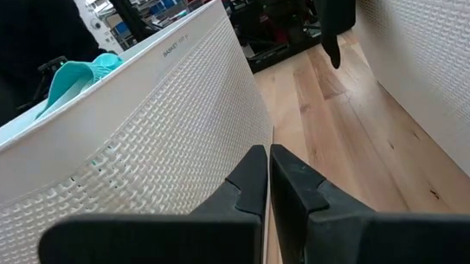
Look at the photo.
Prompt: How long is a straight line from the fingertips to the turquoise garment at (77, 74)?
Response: 0.280 metres

